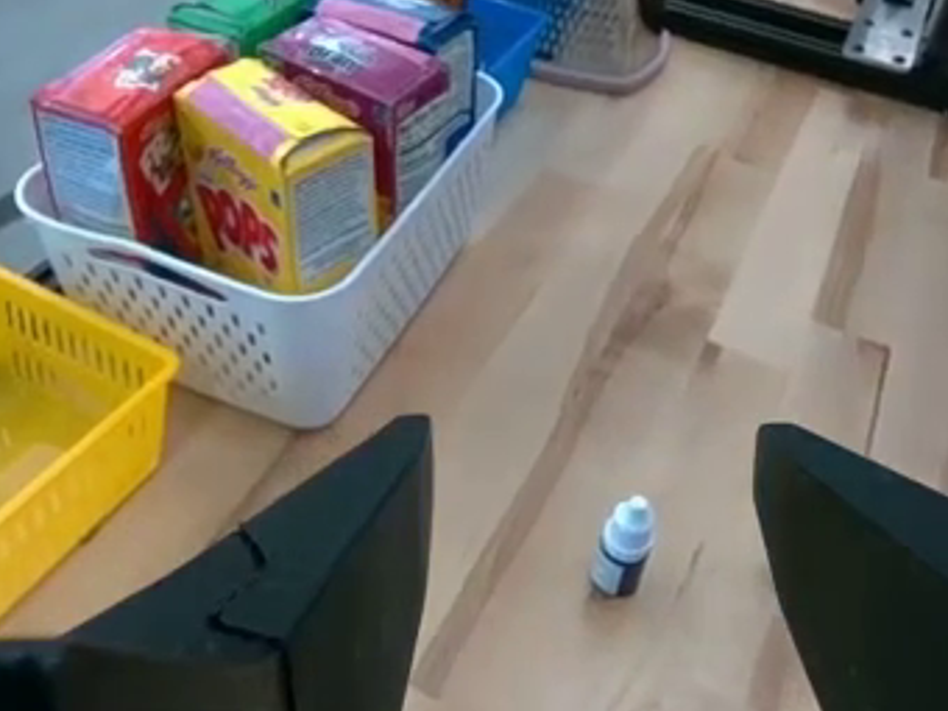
how much to move the arm left or right and up or down so it lines up with the small white-capped bottle
Use centimetres. 2.9 centimetres right / 13.6 centimetres down.
what depth is the small white-capped bottle at
Use centimetres. 32.3 centimetres.
